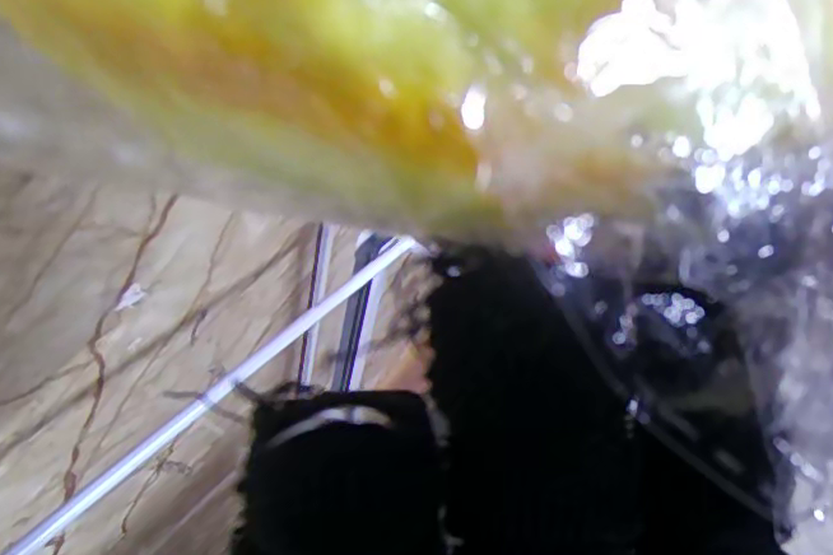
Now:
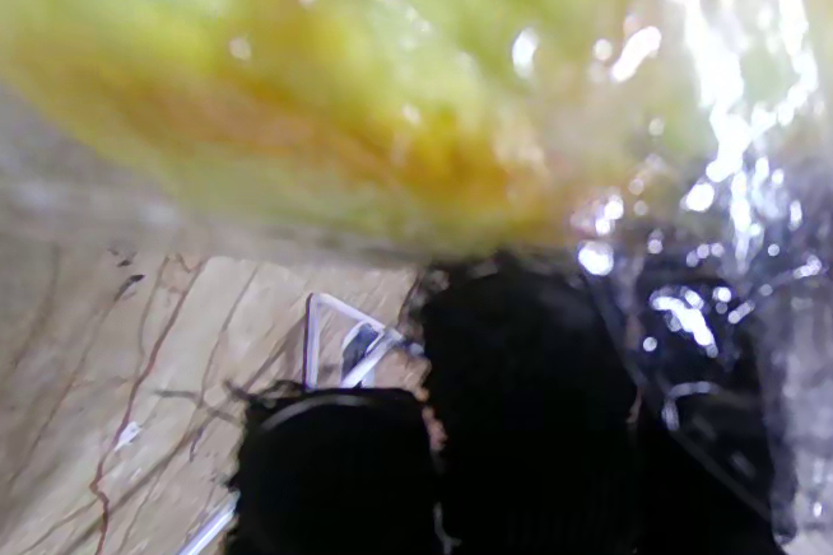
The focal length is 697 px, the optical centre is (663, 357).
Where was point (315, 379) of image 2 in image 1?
[324, 288]
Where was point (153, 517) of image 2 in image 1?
[148, 396]
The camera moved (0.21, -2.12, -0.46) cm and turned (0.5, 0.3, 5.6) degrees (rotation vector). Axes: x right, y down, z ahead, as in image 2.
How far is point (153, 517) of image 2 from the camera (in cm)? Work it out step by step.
Same point in image 1: (148, 396)
Lens distortion: small
Corrected for the turn = (148, 396) rotated by (-0.5, -0.3, -5.6) degrees = (149, 453)
Disparity in y = 453 − 517 = -64 px
Pixels from centre = 453 − 357 = 96 px
Depth = (focal length × move down − pixels from centre × move ahead) / disparity = (697 × (-2.12) − 96 × (-0.46)) / (-64) = (-1477.64 − (-44.16)) / (-64) = -1433.48 / (-64) = 22.4 cm
